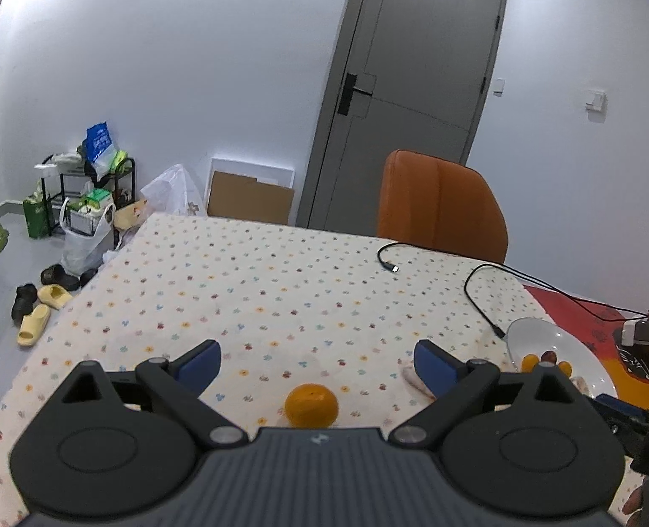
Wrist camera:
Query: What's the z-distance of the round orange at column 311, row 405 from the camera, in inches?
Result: Roughly 8 in.
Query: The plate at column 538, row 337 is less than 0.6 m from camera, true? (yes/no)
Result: Yes.
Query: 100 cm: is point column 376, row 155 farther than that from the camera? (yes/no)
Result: Yes.
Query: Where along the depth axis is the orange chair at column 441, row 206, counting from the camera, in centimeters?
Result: Looks like 72 cm.
